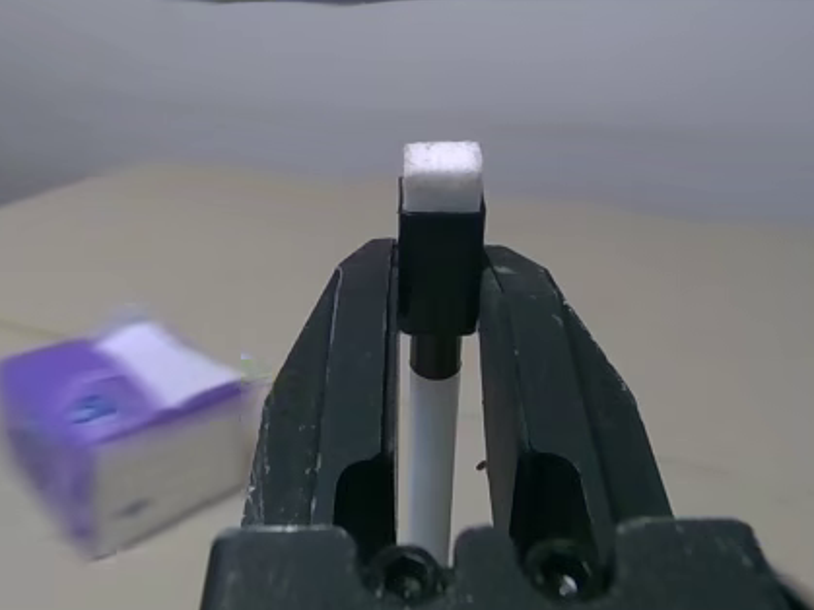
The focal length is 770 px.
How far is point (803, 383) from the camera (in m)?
0.530
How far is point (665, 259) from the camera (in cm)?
79.8
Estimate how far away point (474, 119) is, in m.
1.274
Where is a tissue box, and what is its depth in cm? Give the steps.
Position in the image: (125, 428)
Opposite edges: (24, 473), (229, 371)
Span in the image = sqrt((229 - 24)**2 + (473 - 371)**2) = 229 px
Real span ~ 11.7 cm
Depth = focal length * real span / span in the image = 770 * 11.7 / 229 = 39.3 cm
